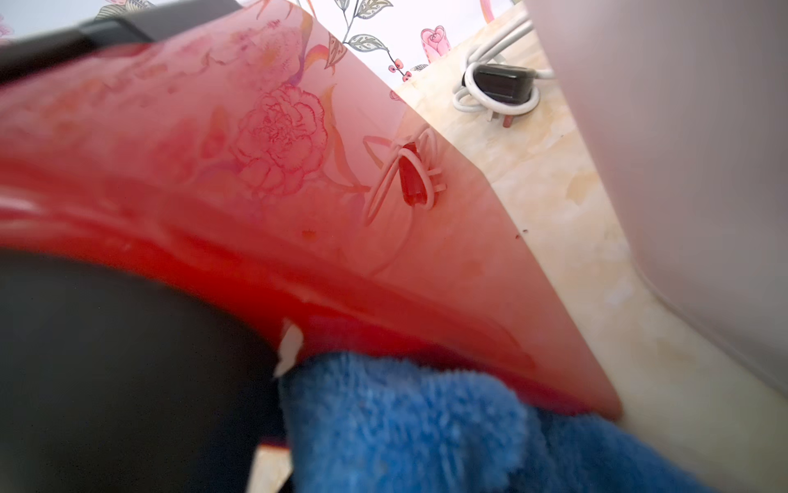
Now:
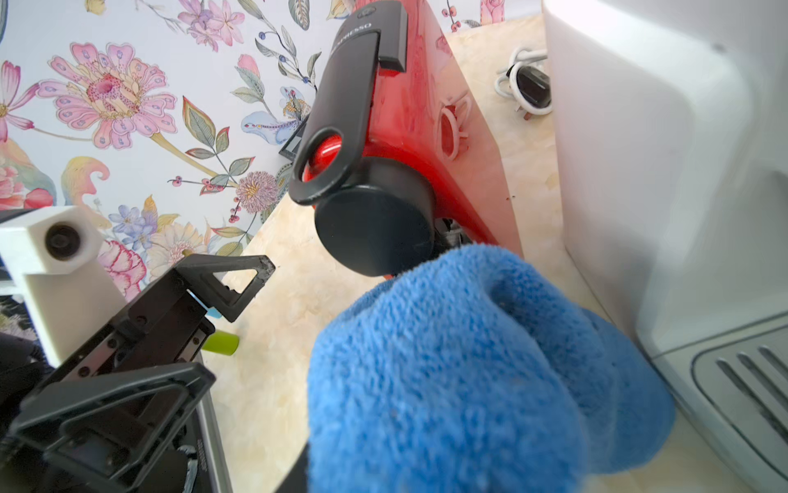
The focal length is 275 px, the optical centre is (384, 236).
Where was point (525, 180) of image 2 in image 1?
[534, 202]
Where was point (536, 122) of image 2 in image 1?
[522, 124]
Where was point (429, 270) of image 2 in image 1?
moved
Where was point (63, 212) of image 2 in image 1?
out of view
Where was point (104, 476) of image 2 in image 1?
out of view
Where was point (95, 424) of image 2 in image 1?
out of view
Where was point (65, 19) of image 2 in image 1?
out of view
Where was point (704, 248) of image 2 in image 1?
out of view
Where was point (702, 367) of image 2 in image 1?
out of view
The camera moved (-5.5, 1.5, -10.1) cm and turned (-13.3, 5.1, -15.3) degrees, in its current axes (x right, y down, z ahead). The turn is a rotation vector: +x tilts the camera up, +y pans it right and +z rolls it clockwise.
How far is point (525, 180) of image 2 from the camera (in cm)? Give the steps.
Match in image 1: (534, 202)
Lens distortion: small
Corrected for the turn = (534, 202) rotated by (13.3, -5.1, 15.3) degrees = (521, 177)
Parallax in x = 521 - 525 = -4 px, too small to triangulate
Estimated depth ~ 28.8 cm
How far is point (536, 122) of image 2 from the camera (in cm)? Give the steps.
Match in image 1: (522, 124)
Lens distortion: small, but non-square pixels can throw off triangulation
Estimated depth ~ 31.5 cm
